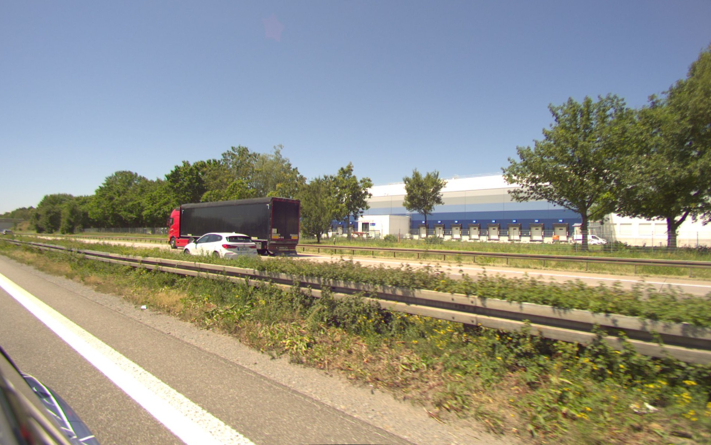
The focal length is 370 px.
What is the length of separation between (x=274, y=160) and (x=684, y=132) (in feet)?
182

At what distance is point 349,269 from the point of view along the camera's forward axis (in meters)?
16.4

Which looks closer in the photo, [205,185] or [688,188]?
[688,188]

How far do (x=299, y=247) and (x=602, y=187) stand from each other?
32904mm

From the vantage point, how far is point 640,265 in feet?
66.6

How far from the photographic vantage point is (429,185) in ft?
143

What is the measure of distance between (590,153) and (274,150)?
48611mm

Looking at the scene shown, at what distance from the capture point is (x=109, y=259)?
1169 cm

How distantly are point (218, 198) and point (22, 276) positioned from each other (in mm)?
54623

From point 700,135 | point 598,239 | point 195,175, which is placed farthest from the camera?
point 195,175

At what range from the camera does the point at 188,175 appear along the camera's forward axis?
76769 mm

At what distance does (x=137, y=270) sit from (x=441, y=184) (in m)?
39.2

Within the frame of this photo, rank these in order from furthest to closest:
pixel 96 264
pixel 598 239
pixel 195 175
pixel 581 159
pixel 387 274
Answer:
pixel 195 175
pixel 598 239
pixel 581 159
pixel 387 274
pixel 96 264

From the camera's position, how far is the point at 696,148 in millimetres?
29747

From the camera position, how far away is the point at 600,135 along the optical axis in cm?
3091

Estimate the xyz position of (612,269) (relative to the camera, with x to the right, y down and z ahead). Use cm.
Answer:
(1253, 225, 1766)

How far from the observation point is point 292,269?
14704 millimetres

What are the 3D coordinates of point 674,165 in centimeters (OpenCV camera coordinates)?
(2264, -376, 2578)

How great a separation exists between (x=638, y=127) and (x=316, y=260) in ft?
110

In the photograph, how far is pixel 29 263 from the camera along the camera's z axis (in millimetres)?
16051

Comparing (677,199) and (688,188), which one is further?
(677,199)

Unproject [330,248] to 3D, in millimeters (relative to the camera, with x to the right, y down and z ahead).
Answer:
(-292, 397, 5589)

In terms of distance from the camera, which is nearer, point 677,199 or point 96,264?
point 96,264
